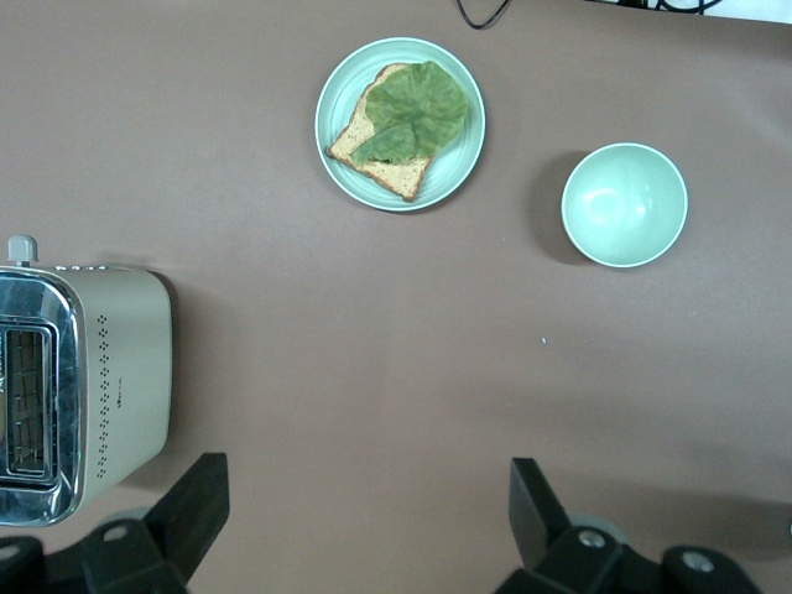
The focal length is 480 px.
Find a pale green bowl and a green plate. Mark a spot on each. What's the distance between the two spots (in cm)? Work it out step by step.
Pale green bowl: at (625, 194), depth ≈ 55.4 cm
Green plate: at (452, 166), depth ≈ 56.9 cm
Difference in the image plane ≈ 20.3 cm
Depth difference = 56.9 − 55.4 = 1.5 cm
Straight-line distance = √(difference in the image plane² + depth difference²) = √(20.3² + 1.5²) = 20.4 cm
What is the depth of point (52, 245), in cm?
61.6
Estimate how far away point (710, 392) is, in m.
0.579
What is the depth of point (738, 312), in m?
0.570
